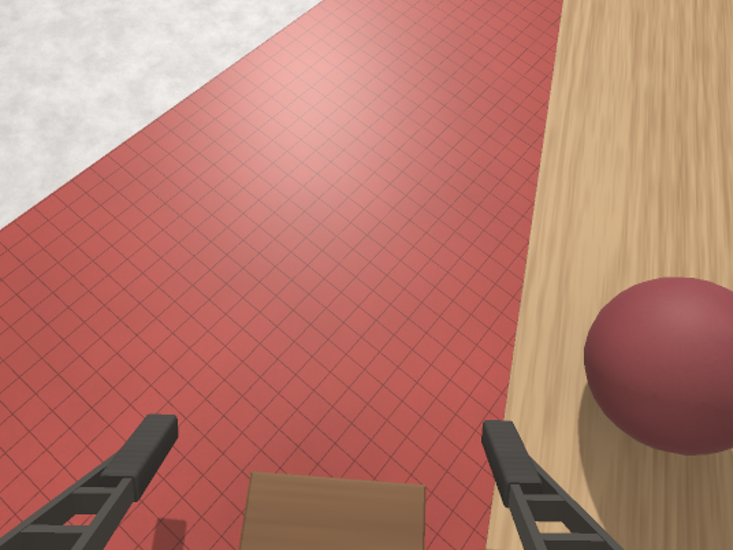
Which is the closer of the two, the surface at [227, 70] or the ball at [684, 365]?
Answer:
The ball at [684, 365]
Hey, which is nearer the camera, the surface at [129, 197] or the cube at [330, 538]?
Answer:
The cube at [330, 538]
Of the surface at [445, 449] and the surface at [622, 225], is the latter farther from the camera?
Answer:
Yes
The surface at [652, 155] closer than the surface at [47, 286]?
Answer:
No
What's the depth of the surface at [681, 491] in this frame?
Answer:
185 millimeters
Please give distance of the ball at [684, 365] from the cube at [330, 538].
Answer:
107 millimeters
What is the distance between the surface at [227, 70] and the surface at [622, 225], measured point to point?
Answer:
192 millimeters
